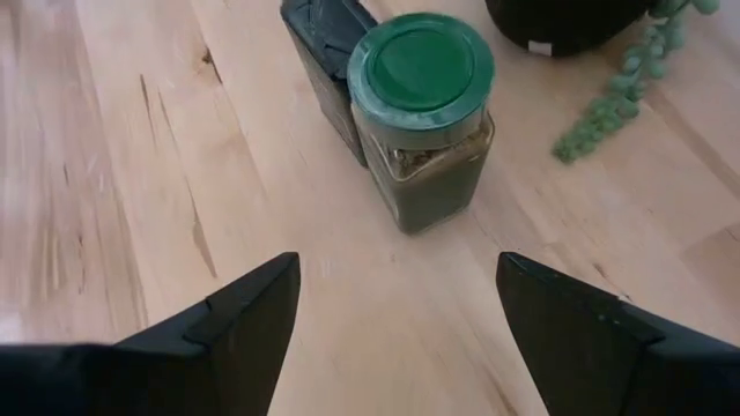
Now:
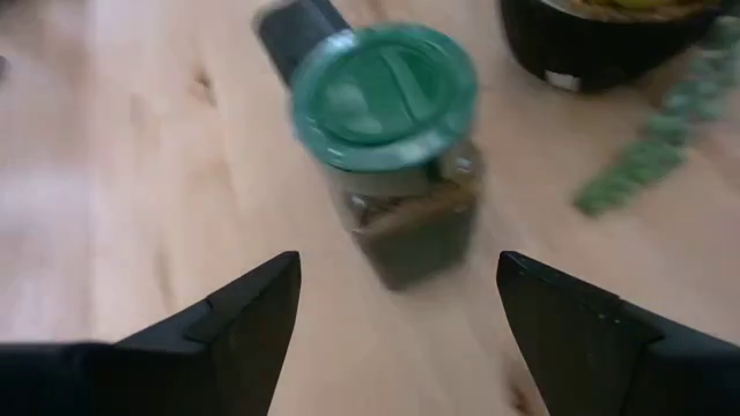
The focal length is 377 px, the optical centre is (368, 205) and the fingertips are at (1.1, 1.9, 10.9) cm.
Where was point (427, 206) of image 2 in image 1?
[451, 157]
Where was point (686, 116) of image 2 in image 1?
[640, 75]
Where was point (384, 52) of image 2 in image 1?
[421, 36]
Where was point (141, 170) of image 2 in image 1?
[160, 147]
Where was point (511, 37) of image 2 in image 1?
[494, 12]
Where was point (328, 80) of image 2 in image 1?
[378, 58]
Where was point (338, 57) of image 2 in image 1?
[385, 40]
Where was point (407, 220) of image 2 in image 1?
[436, 168]
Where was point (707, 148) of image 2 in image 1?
[655, 101]
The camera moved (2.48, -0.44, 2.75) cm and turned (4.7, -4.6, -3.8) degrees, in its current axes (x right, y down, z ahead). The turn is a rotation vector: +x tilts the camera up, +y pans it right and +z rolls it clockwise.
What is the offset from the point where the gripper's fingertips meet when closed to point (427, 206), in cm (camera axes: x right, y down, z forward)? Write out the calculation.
In image 1: (451, 157)
Lens distortion: small
With the camera's turn undone = (451, 157) rotated by (-4.7, 4.6, 3.8) degrees = (485, 194)
Disparity in x = 485 − 427 = 58 px
Pixels from centre = 485 − 368 = 117 px
Depth = (focal length × move right − pixels from centre × move ahead) / disparity = (377 × 2.48 − 117 × 2.75) / 58 = (934.96 − 321.75) / 58 = 613.21 / 58 = 10.6 cm
Right of the camera = (x − centre x) × depth / focal length = (427 − 368) × 10.6 / 377 = 1.7 cm
Down from the camera = (y − centre y) × depth / focal length = (206 − 205) × 10.6 / 377 = 0.0 cm
From the fingertips = (right, down, depth) − fingertips = (1.7, 0.0, 10.6) − (1.1, 1.9, 10.9) = (0.6, -1.9, -0.3) cm
Between the fingers? no
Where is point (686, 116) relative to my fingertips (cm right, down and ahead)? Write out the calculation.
In image 1: (640, 75)
Lens distortion: small
With the camera's turn undone = (640, 75) rotated by (-4.7, 4.6, 3.8) degrees = (689, 121)
Disparity in y = 121 − 116 = 5 px, too small to triangulate
Estimated depth ≈ 16.7 cm
Right of the camera ≈ 14.3 cm
Down from the camera ≈ -4.0 cm
From the fingertips = (right, down, depth) − fingertips = (14.3, -4.0, 16.7) − (1.1, 1.9, 10.9) = (13.2, -5.9, 5.8) cm
Between the fingers? no
